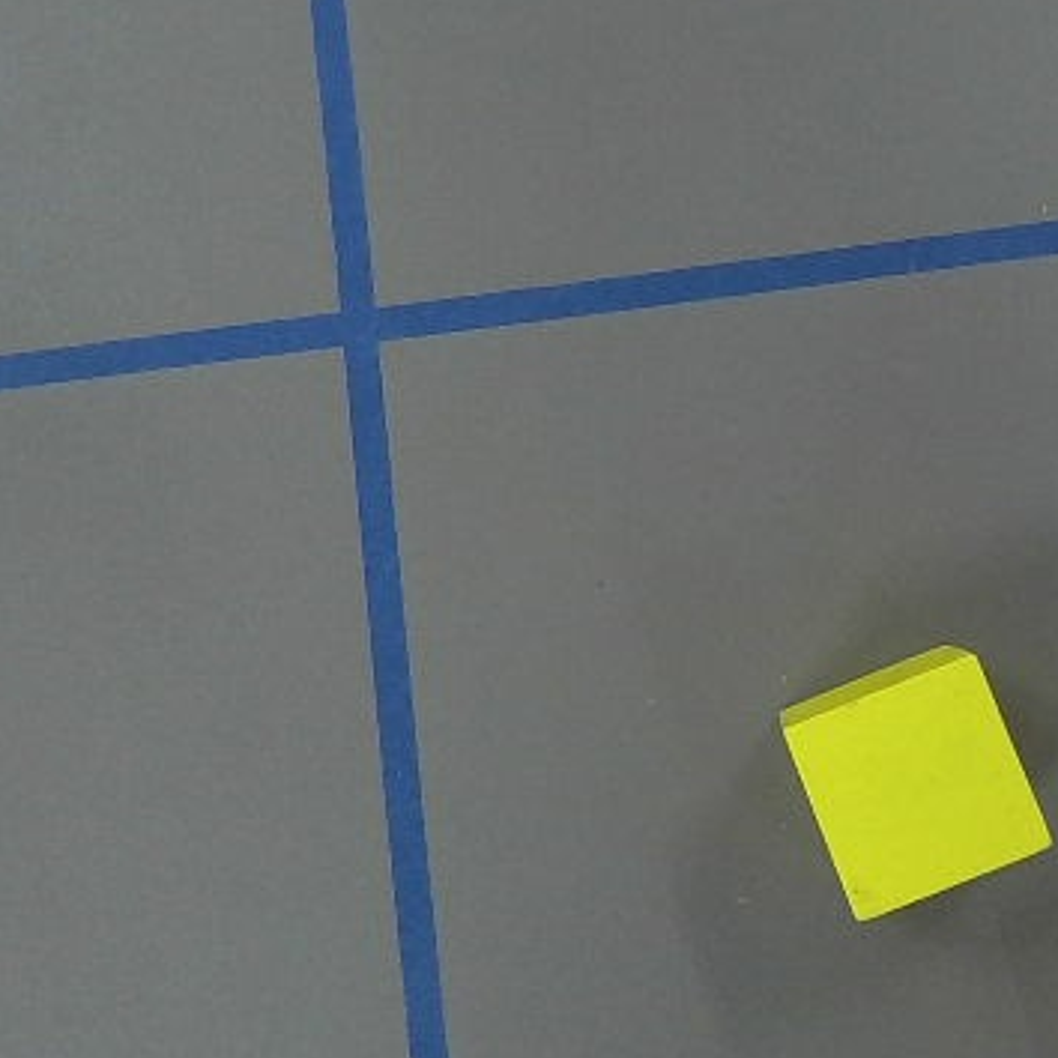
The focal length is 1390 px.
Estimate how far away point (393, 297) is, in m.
0.398
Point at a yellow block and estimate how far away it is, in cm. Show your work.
Position in the image: (907, 763)
Endpoints: (818, 816), (1007, 742)
Size in the image = √((1007 - 818)² + (816 - 742)²) = 203 px
Real size ≈ 4.9 cm
Distance = focal length · real size / size in the image = 1390 · 4.9 / 203 = 33.6 cm
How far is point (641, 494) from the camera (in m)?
0.391
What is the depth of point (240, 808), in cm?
38.1
